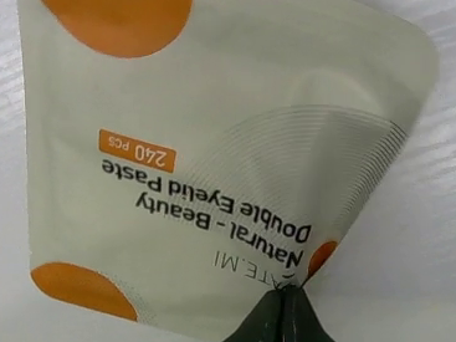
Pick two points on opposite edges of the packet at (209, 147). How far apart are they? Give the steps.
Real size ≈ 10.0 cm
Endpoints: (24, 94), (370, 193)
Size in pixels = √((370 − 24)² + (193 − 94)²) = 360 px
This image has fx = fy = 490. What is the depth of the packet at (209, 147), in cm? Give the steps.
Distance from the camera = focal length × real size ÷ size in pixels = 490 × 10.0 ÷ 360 = 13.6 cm
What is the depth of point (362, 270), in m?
0.151
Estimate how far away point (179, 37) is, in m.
0.123
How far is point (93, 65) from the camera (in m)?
0.128
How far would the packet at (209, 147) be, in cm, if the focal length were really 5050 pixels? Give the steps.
Distance from the camera = focal length × real size ÷ size in pixels = 5050 × 10.0 ÷ 360 = 140.3 cm
